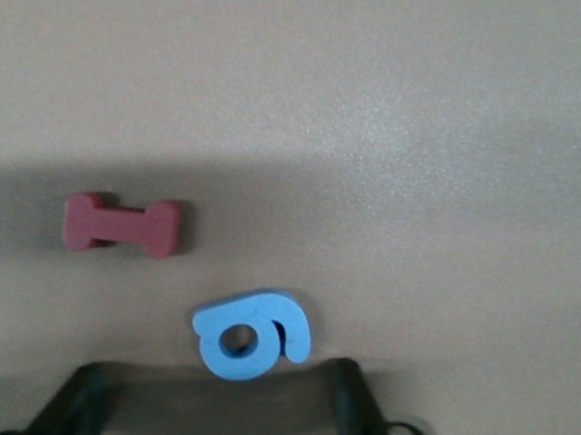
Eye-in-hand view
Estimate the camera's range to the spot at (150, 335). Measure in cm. I'd say 14.8 centimeters.
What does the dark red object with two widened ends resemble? A bone or a capital letter I
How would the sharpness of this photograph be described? Slightly soft and blurry
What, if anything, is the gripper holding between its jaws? It is not holding anything
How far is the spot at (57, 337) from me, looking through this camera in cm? Close to 14.5 centimeters.
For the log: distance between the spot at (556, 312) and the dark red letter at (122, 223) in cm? It comes to 13.7 centimeters.
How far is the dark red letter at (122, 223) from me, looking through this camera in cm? The depth is 13.6 centimeters.
